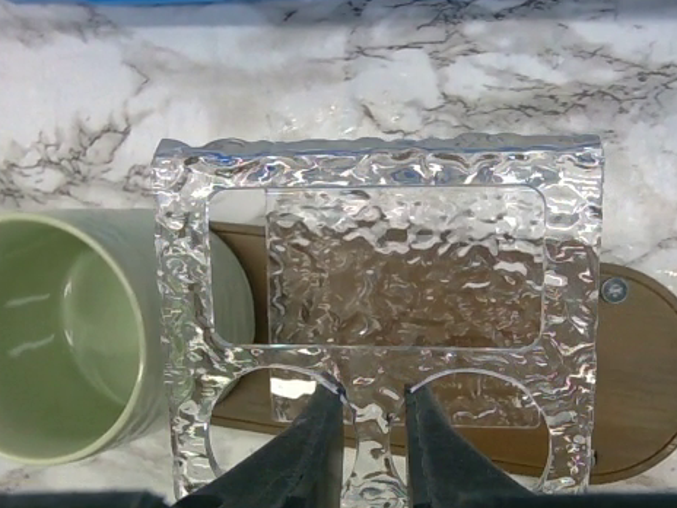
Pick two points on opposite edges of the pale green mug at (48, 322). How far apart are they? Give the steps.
Physical span ~ 8.8 cm
Edge pixels: (48, 212), (48, 463)
Apparent span = 463 - 212 = 251 px
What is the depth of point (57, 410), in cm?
24.2
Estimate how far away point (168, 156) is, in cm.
13.0
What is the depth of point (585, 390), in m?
0.136
